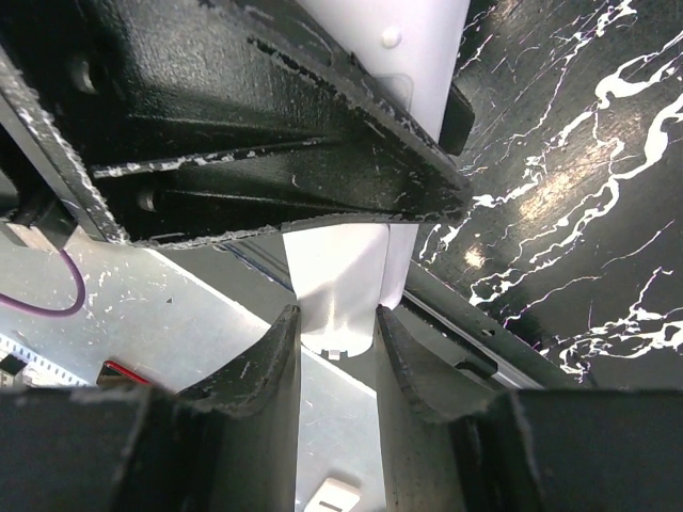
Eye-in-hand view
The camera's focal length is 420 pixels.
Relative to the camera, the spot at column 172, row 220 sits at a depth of four inches.
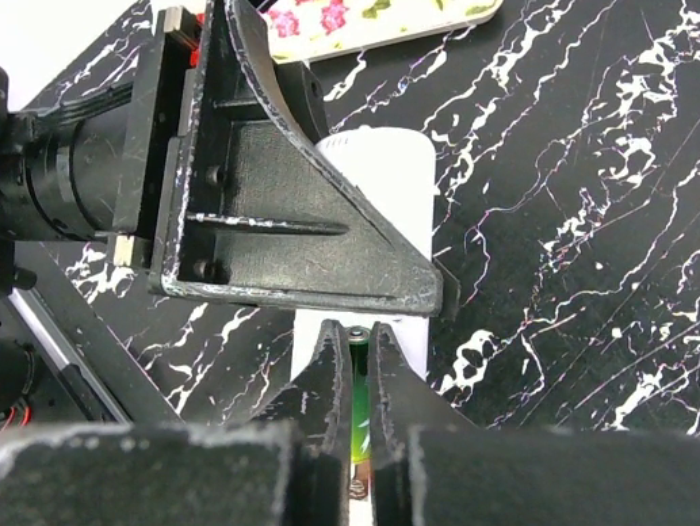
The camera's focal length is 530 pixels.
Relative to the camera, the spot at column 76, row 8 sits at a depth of twenty-three inches.
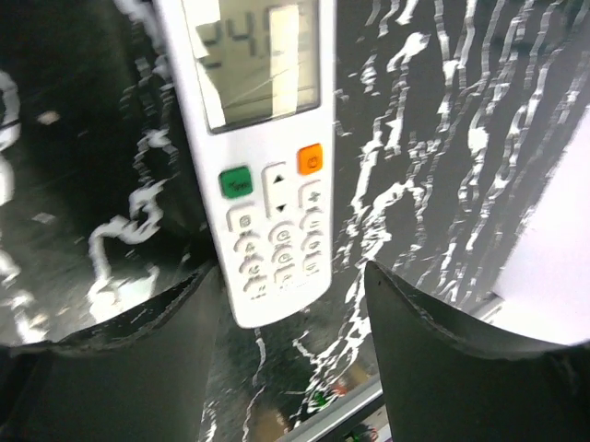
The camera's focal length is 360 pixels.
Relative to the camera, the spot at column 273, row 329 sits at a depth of eight inches.
